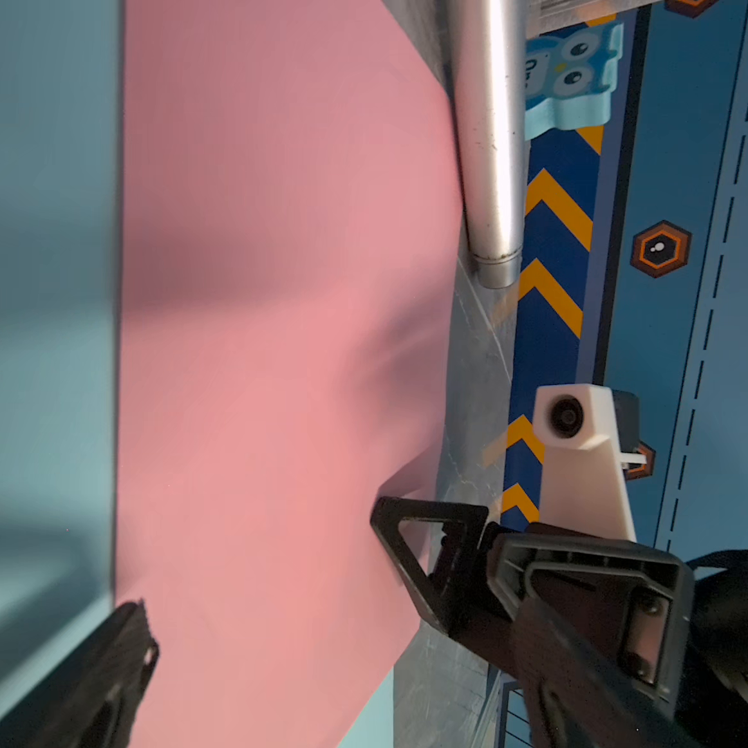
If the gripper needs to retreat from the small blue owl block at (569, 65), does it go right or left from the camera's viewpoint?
left

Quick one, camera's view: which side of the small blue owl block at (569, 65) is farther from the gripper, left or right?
right

